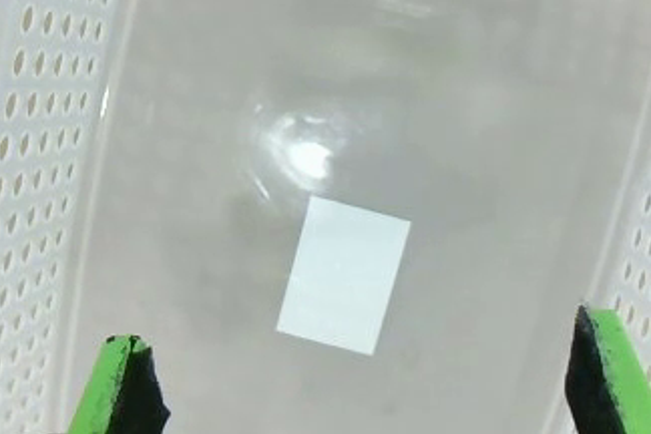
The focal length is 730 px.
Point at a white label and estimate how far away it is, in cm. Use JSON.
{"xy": [344, 276], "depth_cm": 25.4}
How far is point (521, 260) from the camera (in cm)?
25.4
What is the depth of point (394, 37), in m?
0.24
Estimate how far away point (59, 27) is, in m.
0.20
